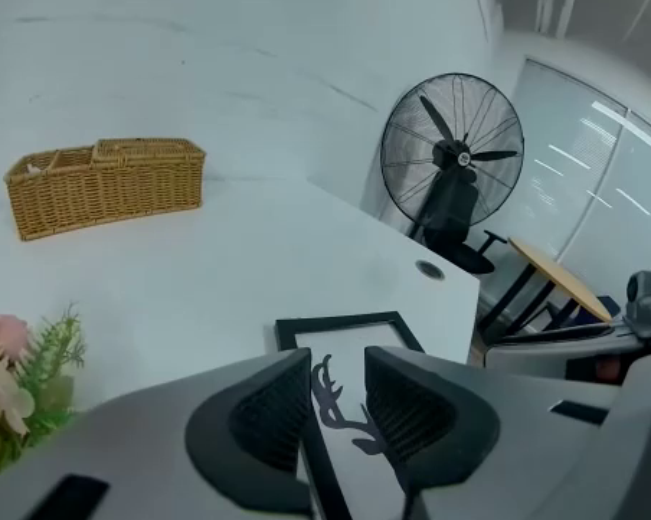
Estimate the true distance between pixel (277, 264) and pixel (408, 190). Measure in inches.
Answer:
Approximately 35.3 inches
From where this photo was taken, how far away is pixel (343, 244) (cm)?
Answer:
Approximately 39.2 centimeters
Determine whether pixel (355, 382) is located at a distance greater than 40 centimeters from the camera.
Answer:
No
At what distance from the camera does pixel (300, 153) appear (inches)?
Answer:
Approximately 23.6 inches
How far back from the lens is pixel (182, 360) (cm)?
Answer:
Approximately 15.3 centimeters
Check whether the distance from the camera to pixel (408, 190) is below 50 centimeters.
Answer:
No
